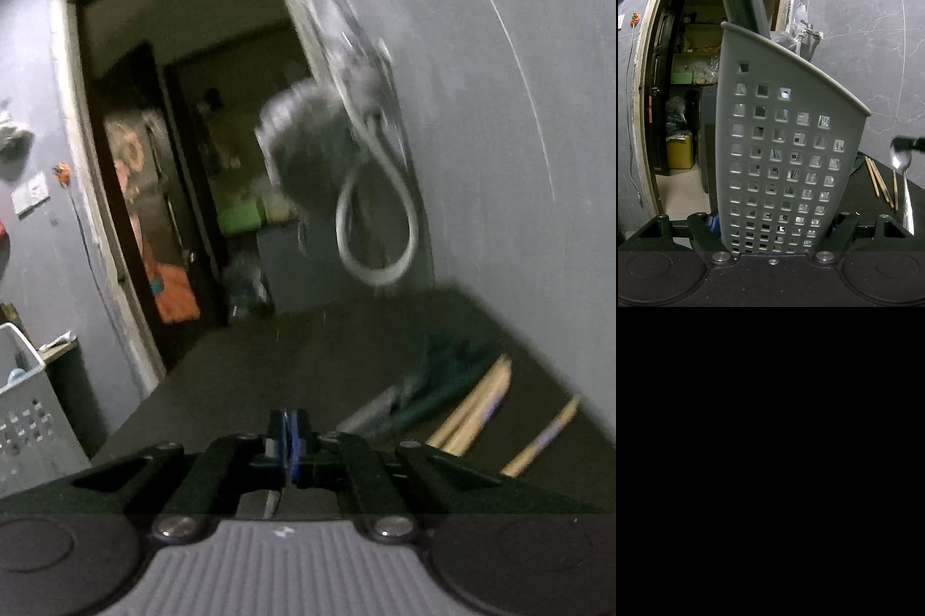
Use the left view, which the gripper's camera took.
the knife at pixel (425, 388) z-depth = 322 mm
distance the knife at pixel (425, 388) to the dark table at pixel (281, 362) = 214 mm
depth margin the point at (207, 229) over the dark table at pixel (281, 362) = 1422 mm
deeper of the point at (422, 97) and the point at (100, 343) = The point at (100, 343)
